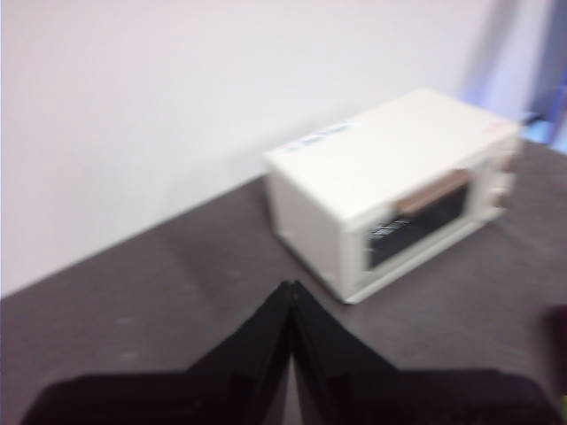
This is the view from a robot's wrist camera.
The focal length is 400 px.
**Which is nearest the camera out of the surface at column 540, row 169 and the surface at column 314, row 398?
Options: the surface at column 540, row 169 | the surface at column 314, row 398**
the surface at column 314, row 398

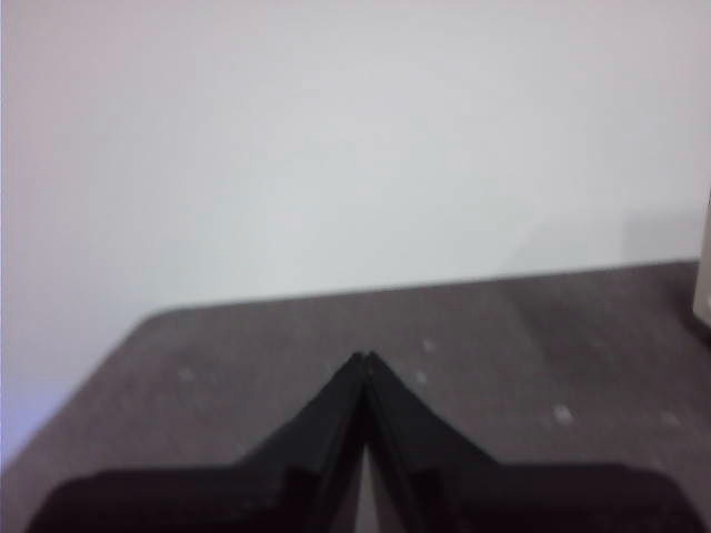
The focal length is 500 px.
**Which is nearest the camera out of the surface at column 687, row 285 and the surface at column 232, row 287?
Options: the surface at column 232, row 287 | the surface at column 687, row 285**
the surface at column 687, row 285

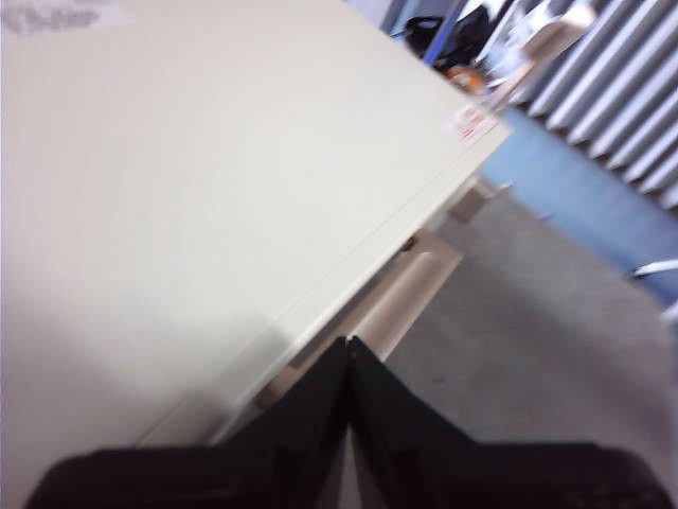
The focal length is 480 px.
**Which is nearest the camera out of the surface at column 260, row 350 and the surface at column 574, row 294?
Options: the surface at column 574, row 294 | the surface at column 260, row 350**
the surface at column 260, row 350

